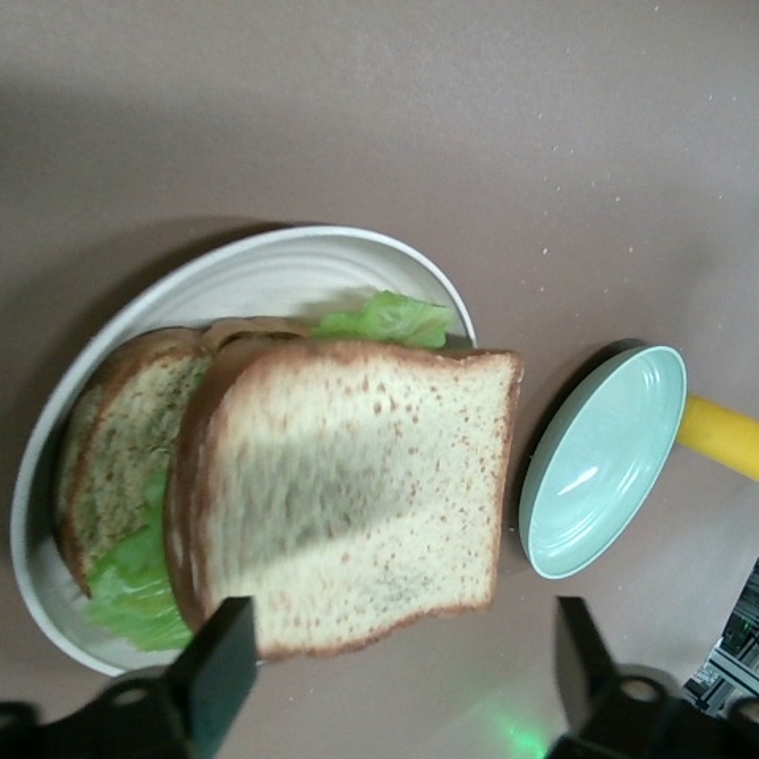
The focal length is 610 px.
The fingertips would draw even with the slice at <339, 478> after a forward move of 3.5cm.
The fingertips would draw even with the blue plate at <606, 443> after a forward move of 32.5cm.
The lateral move that lines the hand up with the slice at <339, 478> is 2.4cm to the left.
To bring the tool in line with the blue plate, nudge it right.
The vertical component of the slice at <339, 478>'s offset from the gripper axis, in the wrist image, is 3.0cm up.
